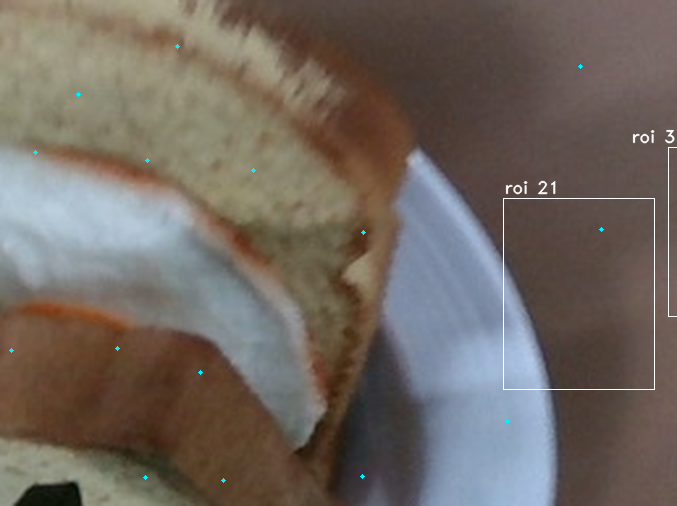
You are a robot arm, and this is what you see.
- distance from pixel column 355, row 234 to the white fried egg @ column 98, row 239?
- The distance is about 4.5 cm.
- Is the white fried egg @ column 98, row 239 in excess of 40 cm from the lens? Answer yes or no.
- No
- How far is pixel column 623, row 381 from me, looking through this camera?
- Somewhere near 24.7 cm.
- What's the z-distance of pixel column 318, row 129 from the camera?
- The depth is 17.1 cm.
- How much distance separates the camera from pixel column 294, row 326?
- About 19.0 cm from the camera.
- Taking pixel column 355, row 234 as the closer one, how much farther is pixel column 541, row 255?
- By about 5.6 cm.
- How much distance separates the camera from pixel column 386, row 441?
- The camera is 23.0 cm from pixel column 386, row 441.
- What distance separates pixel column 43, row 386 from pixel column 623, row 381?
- That's roughly 14.4 cm.
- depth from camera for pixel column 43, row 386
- 15.9 cm.
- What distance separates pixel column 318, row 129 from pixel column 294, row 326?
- Around 3.9 cm, point to point.
